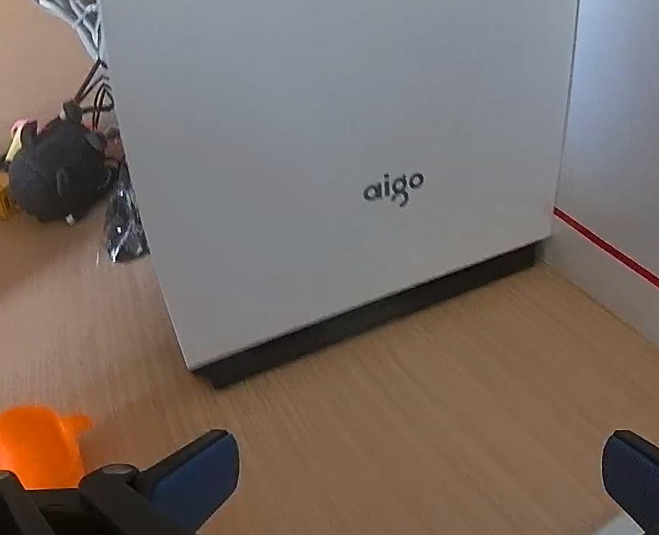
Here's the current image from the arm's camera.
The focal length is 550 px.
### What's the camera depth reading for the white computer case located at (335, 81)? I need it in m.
0.201

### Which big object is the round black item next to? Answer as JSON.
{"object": "round black item", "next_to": "white aigo case"}

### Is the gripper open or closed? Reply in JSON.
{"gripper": "open"}

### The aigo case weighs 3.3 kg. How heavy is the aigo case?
3.3 kg

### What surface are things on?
a light wood-grain surface

